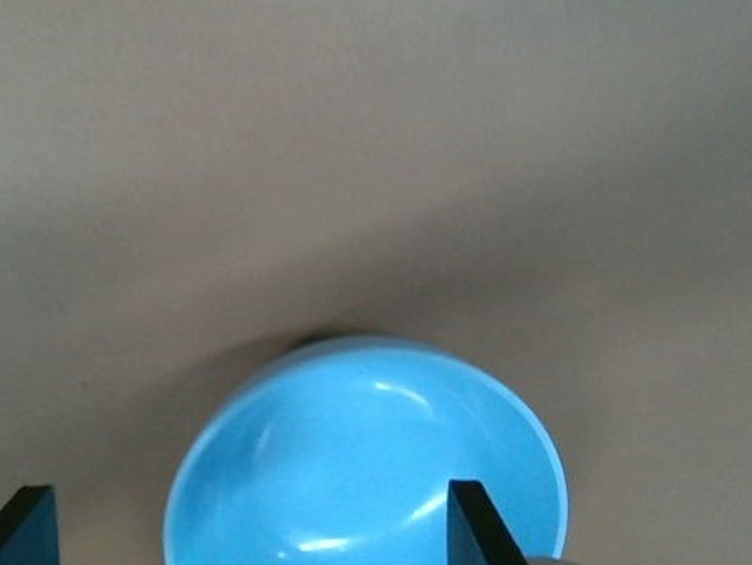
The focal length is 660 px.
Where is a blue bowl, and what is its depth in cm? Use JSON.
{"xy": [304, 528], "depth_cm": 26.3}
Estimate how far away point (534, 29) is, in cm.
23.4
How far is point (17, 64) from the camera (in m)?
0.223
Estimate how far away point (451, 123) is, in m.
0.239
